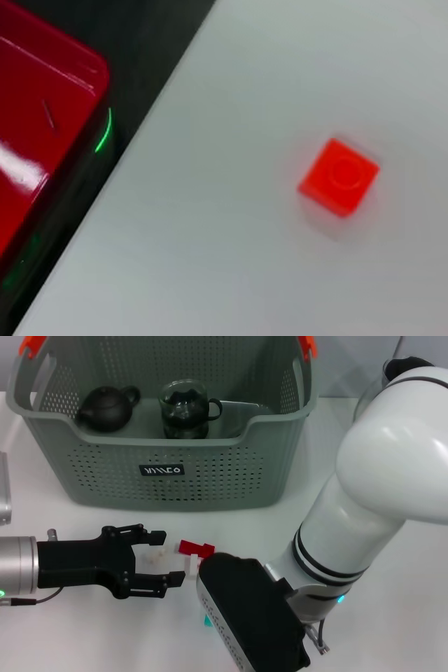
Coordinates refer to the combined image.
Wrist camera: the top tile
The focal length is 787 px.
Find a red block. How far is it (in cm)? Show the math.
Pixel: (340, 178)
Edges: (322, 205), (357, 151)
Apparent span = sqrt((357 - 322)^2 + (205 - 151)^2) = 64 px
Actual span ≈ 1.8 cm
Distance = focal length * actual span / apparent span = 787 * 1.8 / 64 = 22.1 cm
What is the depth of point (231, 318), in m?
0.208
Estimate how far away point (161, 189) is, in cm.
21.6
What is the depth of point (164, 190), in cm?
21.6
